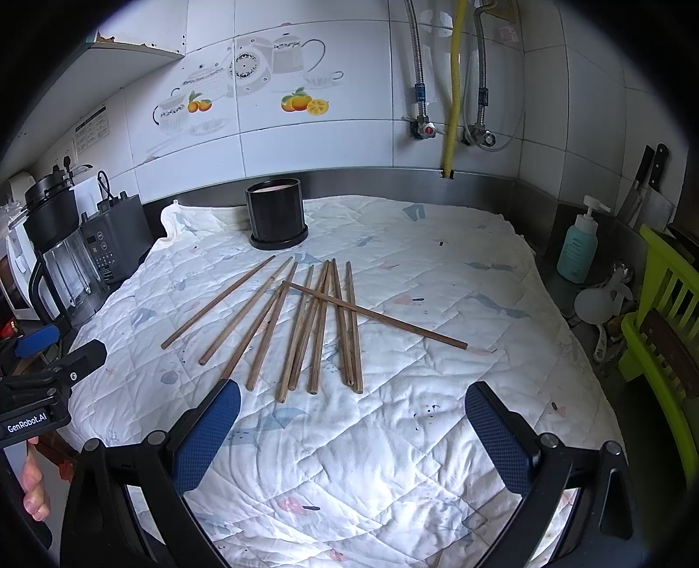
Operator: The spot at pixel (531,195) to the spot at pixel (454,115), how far? (in inches) Answer in JSON.
Robot: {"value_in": 9.6}
Operator: Distance from camera to the spot at pixel (361,71): does it exceed 40 inches? Answer in JSON.
Robot: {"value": false}
Operator: I'd like to know the distance between the spot at pixel (426,330) and the spot at pixel (361,71). (in inches) Answer in JSON.
Robot: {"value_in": 20.2}
Operator: Estimate the distance that separates the spot at pixel (509,195) and the spot at pixel (514,250). (in inches) Answer in JSON.
Robot: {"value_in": 8.8}
Operator: How far away from the viewer does the spot at pixel (426,330) sit? (in inches) Answer in JSON.
Robot: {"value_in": 11.1}
Operator: How much distance separates the camera from the spot at pixel (514,250)? (in inches) Answer in JSON.
Robot: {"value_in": 16.1}
Operator: Work out how far the spot at pixel (509,195) is from the camera's viewpoint. (in inches) Answer in JSON.
Robot: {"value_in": 20.8}
